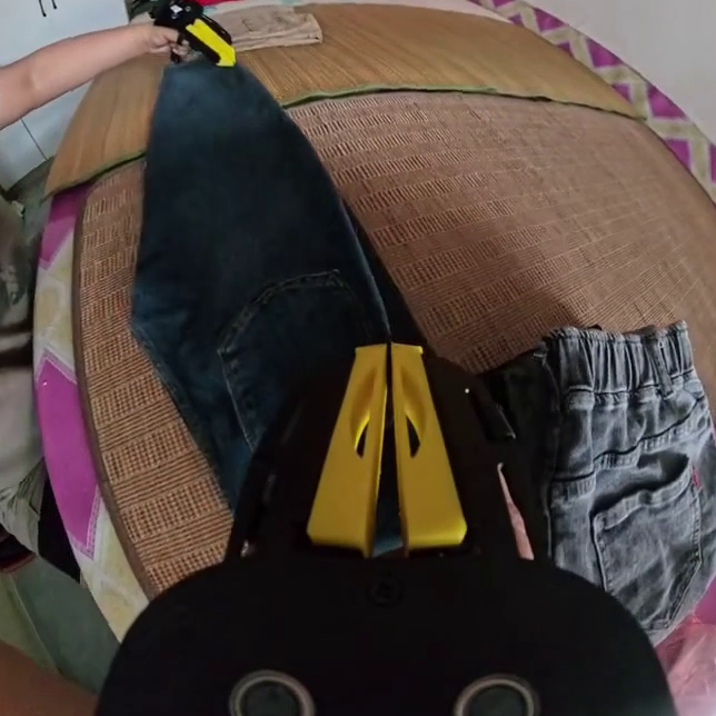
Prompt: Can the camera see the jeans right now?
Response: Yes

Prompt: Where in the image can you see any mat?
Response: (x=525, y=217)

